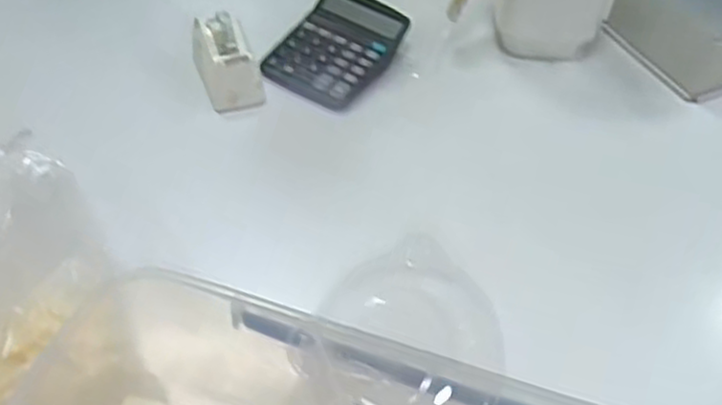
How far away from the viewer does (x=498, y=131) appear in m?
0.85

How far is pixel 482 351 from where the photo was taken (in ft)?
1.38

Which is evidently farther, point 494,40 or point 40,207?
point 494,40

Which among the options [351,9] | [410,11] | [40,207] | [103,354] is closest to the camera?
[103,354]

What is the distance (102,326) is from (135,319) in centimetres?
2.3

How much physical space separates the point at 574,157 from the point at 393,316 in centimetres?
51.3

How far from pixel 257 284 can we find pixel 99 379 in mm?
293

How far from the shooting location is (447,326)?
417mm

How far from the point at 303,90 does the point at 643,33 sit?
41.2cm

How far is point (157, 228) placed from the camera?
2.652ft

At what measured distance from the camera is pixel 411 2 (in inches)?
38.59

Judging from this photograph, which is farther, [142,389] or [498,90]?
[498,90]

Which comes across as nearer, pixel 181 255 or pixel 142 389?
pixel 142 389

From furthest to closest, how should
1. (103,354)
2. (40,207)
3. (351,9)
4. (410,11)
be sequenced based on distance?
1. (410,11)
2. (351,9)
3. (40,207)
4. (103,354)

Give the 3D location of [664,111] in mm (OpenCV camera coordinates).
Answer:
(340, -102, 859)

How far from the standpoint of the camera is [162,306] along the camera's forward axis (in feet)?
1.86

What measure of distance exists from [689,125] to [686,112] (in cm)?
1.5

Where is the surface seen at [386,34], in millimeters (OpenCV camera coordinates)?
(29, -188, 854)

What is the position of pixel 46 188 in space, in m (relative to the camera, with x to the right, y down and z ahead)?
(-0.266, -0.012, 0.635)

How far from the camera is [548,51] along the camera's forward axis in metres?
0.88

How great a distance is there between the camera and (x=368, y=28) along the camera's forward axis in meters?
0.86

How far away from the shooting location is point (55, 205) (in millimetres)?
624
